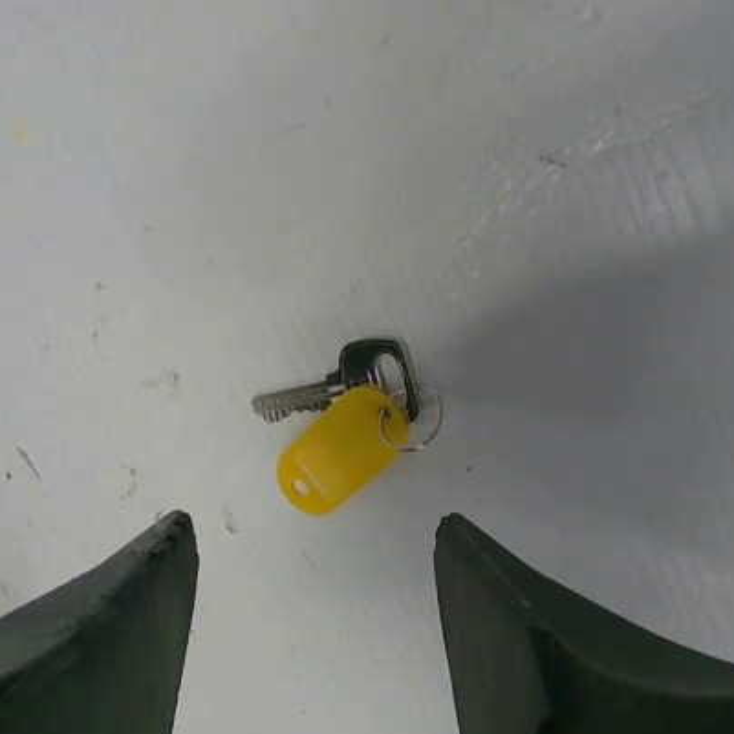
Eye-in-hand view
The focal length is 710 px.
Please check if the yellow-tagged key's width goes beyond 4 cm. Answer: No.
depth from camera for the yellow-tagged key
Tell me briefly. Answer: I'd say 19.6 cm.
